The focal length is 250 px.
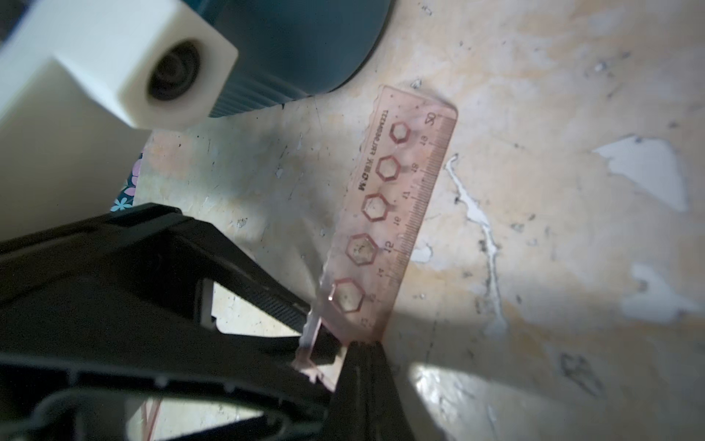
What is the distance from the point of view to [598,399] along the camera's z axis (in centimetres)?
6.1

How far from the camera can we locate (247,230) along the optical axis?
17.3 cm

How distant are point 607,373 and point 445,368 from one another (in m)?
0.04

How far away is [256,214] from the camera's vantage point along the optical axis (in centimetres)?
16.8

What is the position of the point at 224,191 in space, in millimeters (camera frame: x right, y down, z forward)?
(-115, -19, 205)

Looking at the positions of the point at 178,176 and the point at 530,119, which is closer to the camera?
the point at 530,119

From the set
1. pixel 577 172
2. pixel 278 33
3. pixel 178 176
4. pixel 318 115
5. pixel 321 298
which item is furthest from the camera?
pixel 178 176

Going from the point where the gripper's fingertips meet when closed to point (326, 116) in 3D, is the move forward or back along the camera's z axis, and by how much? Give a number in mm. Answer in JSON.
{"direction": "forward", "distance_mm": 40}

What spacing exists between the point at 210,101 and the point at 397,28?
3.41 inches

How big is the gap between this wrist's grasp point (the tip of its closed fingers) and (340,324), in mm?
15

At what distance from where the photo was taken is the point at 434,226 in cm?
9.1

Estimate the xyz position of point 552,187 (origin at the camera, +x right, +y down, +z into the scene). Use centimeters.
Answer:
(5.4, -0.7, 7.1)

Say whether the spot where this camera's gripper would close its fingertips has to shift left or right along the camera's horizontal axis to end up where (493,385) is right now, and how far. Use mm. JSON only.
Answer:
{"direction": "right", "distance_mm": 39}

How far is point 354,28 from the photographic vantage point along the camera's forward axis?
0.10 m

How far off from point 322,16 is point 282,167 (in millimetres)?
83

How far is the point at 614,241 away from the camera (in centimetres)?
6.2

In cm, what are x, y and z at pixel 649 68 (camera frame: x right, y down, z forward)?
(7.2, -3.4, 6.1)

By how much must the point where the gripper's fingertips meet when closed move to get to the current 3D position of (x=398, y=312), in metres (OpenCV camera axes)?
(0.014, -0.015, 0.001)

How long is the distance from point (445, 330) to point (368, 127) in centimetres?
8.3

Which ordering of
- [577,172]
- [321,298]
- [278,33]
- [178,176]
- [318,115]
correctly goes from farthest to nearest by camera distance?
[178,176]
[318,115]
[321,298]
[278,33]
[577,172]

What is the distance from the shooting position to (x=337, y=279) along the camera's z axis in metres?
0.11

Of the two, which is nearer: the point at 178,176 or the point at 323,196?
the point at 323,196

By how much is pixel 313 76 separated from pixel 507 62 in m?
0.08

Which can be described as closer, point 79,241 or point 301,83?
point 79,241

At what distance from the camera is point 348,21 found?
10.1cm

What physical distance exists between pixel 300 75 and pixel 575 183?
0.353 feet

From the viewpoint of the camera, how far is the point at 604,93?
0.07m
